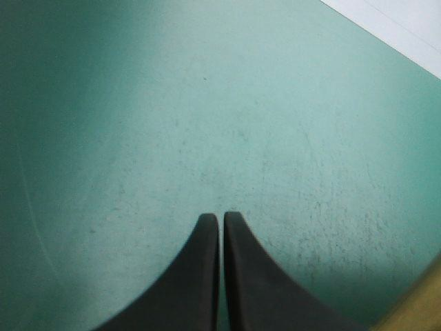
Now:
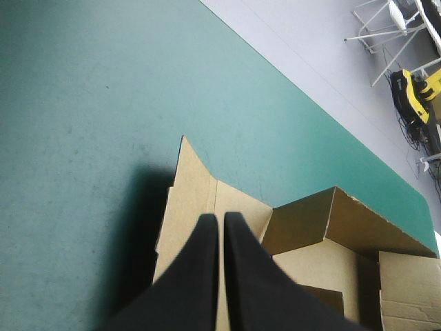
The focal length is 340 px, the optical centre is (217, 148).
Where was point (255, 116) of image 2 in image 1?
[355, 90]
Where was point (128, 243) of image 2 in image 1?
hidden
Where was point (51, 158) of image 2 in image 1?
[163, 150]
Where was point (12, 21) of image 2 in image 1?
[120, 28]
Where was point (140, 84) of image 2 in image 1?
[234, 72]
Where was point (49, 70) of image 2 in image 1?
[154, 69]
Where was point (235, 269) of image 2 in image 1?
on the gripper
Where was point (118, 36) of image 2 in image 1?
[210, 27]
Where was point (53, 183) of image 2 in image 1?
[167, 172]
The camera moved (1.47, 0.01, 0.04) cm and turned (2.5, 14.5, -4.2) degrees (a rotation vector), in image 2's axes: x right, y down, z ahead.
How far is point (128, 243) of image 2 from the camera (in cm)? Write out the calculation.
Same point in image 1: hidden, so can't triangulate
Depth ~ 33.0 cm
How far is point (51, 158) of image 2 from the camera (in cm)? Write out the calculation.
Same point in image 1: (163, 150)
Lens distortion: small
With the camera's turn undone = (163, 150) rotated by (-2.5, -14.5, 4.2) degrees = (68, 158)
Disparity in x = 68 - 51 = 17 px
Pixels from centre = 68 - 217 = -149 px
Depth = (focal length * move right - pixels from centre * move ahead) / disparity = (340 * 1.47 - (-149) * 0.04) / 17 = (499.8 - (-5.96)) / 17 = 505.76 / 17 = 29.8 cm
